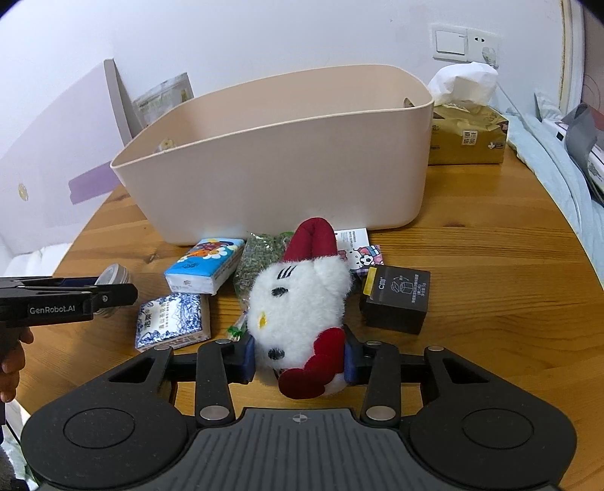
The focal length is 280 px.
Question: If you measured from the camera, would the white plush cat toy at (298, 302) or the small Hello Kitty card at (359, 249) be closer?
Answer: the white plush cat toy

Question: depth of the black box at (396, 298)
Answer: about 16 cm

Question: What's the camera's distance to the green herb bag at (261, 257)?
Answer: about 21 cm

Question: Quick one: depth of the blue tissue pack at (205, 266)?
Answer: about 21 cm

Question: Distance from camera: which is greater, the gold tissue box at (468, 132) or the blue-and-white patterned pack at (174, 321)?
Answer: the gold tissue box

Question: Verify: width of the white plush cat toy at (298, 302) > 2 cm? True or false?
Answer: true

